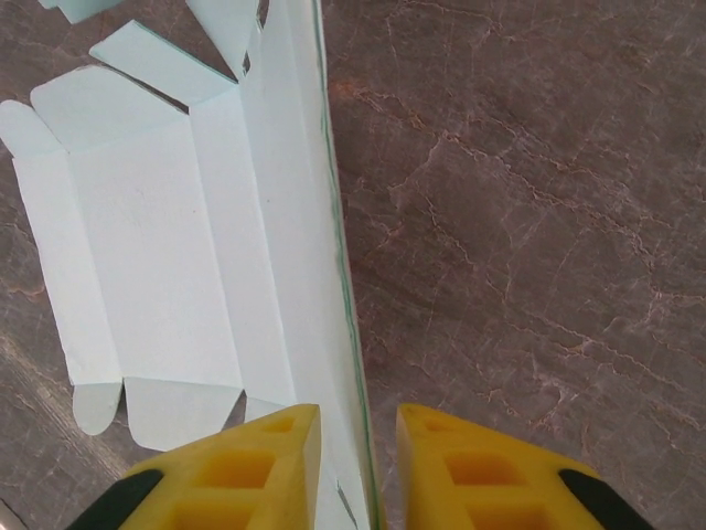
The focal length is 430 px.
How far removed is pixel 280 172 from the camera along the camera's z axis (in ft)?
0.757

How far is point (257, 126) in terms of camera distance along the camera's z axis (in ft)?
0.759

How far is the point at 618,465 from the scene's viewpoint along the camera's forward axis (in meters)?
0.245

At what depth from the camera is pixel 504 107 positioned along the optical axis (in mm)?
233

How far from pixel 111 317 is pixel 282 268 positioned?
4.55 inches

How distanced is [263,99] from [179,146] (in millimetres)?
53

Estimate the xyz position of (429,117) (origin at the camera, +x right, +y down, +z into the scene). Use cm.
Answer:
(4.0, -8.0, 23.8)

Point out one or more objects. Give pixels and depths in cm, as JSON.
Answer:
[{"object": "paper box", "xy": [166, 243], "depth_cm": 24.5}]

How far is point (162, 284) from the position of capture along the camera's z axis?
0.248m

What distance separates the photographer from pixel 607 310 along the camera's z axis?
9.34 inches

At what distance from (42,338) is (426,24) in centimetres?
30.7

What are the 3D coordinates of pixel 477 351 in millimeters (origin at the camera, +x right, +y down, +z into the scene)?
(69, 52, 248)

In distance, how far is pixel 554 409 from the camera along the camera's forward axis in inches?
9.69

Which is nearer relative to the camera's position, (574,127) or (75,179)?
(574,127)

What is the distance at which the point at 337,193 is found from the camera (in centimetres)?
25.0

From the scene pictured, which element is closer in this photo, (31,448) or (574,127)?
(574,127)

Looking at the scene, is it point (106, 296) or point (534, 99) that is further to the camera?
point (106, 296)

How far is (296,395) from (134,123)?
0.177 meters
